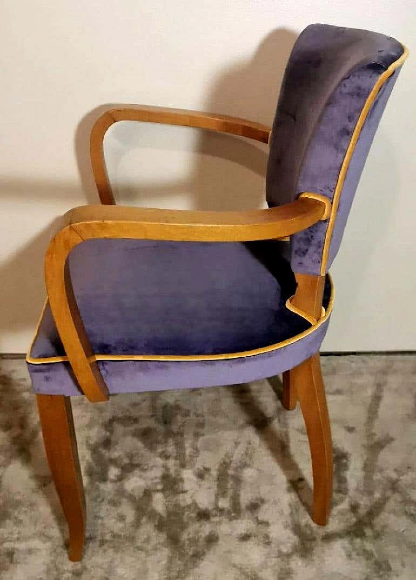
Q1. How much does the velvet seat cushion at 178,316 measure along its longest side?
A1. In real life, the velvet seat cushion at 178,316 is about 48.8 cm long.

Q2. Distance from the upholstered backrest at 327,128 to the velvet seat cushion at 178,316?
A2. Between the velvet seat cushion at 178,316 and the upholstered backrest at 327,128, the distance is 38.6 cm.

